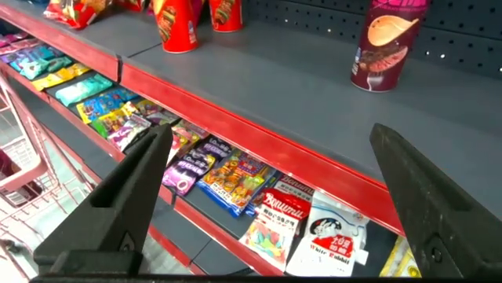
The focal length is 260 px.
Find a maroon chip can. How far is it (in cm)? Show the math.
Pixel: (394, 16)
Edges: (362, 34), (409, 48)
Size in the image = sqrt((409 - 362)^2 + (48 - 34)^2) = 49 px
Actual size ≈ 5.9 cm
Depth = focal length * actual size / size in the image = 260 * 5.9 / 49 = 31.3 cm
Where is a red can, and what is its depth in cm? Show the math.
Pixel: (232, 14)
Edges: (211, 16), (241, 16)
Size in the image = 241 - 211 = 30 px
Actual size ≈ 6.1 cm
Depth = focal length * actual size / size in the image = 260 * 6.1 / 30 = 52.9 cm
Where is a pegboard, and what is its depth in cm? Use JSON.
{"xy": [459, 38], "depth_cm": 39.7}
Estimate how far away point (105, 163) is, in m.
1.365
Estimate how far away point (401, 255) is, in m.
0.599
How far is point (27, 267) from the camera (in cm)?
108.2
